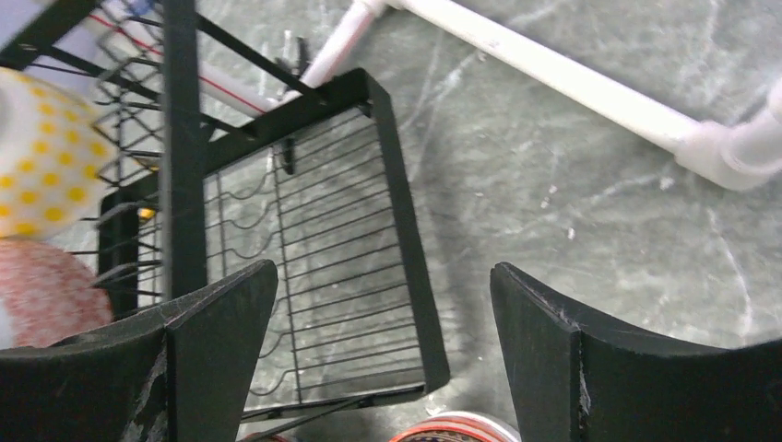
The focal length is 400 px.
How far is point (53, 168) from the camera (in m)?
0.226
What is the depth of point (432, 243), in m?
0.366
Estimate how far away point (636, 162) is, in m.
0.303
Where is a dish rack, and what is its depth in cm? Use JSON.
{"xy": [278, 188], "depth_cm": 46.9}
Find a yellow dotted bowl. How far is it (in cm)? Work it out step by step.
Location: (55, 152)
Edge pixels: (58, 88), (58, 232)
Span in pixels = 232 - 88 = 144 px
True span ~ 8.6 cm
Distance from the camera = focal length * true span / span in pixels = 400 * 8.6 / 144 = 23.9 cm
